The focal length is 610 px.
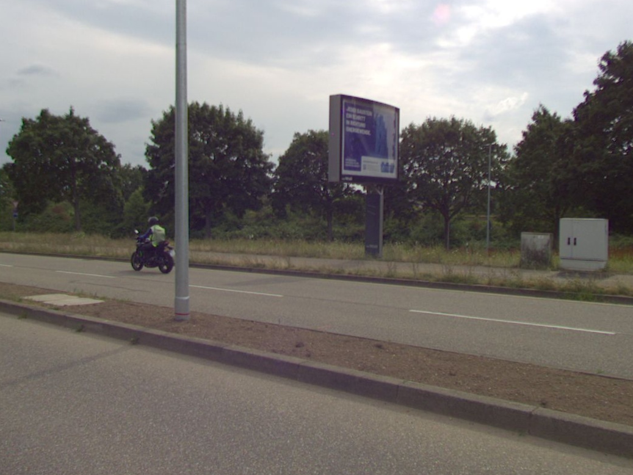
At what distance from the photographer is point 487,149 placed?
58.1 metres

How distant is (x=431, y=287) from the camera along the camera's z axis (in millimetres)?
14667

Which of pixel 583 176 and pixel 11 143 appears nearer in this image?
pixel 583 176

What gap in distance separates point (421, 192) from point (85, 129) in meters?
29.6

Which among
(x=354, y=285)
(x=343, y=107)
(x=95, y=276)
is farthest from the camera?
(x=343, y=107)

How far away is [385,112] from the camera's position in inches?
870

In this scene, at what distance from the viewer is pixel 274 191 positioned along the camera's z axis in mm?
52466

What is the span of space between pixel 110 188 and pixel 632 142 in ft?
132

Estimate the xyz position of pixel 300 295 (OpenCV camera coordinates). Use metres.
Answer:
(-0.33, 1.14, 12.34)

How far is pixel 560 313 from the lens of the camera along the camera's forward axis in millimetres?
10416

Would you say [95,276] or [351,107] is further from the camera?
[351,107]

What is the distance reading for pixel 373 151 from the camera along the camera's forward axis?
2153 centimetres

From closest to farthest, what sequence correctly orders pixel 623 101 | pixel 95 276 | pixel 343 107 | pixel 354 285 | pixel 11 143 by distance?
pixel 354 285, pixel 95 276, pixel 343 107, pixel 623 101, pixel 11 143

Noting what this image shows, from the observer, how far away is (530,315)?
9.90 metres

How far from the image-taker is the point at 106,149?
5167 centimetres

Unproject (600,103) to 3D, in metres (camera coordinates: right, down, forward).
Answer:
(20.04, -9.21, 43.79)

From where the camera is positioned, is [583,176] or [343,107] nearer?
[343,107]

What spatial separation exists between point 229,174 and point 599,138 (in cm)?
2920

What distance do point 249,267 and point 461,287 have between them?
6.98 metres

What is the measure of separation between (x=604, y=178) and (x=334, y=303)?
115ft

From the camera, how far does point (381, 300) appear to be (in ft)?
39.3

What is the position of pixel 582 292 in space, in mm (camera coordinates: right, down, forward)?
(5361, 1058, 12739)

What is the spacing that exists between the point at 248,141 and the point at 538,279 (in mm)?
39621
